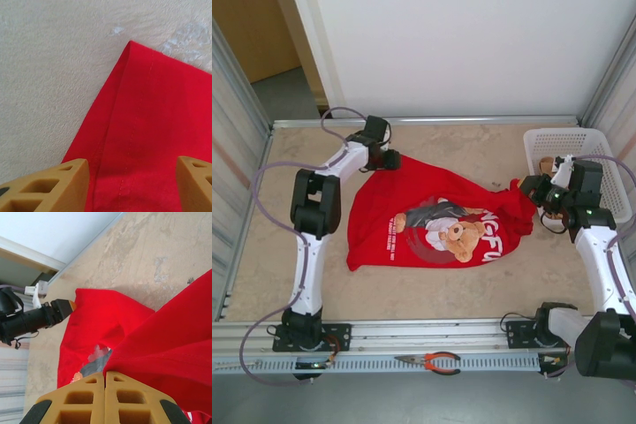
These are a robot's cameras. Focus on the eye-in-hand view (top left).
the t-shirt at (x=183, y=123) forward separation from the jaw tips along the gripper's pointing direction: 2.6 centimeters
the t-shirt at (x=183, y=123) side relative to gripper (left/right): right
